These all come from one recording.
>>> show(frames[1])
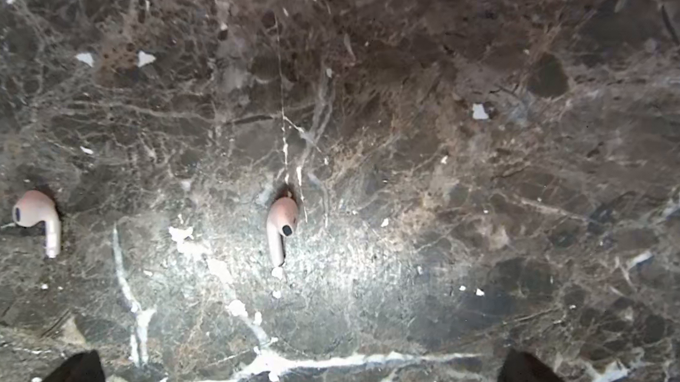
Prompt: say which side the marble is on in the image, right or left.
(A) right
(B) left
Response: (A) right

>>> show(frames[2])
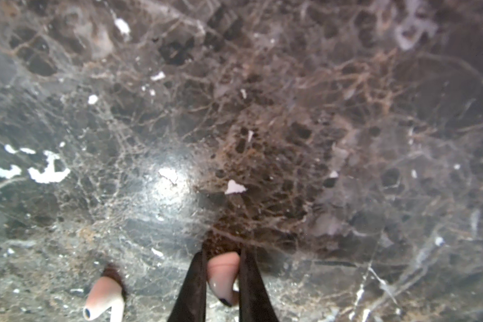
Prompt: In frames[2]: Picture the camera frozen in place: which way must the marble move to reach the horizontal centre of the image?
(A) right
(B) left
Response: (A) right

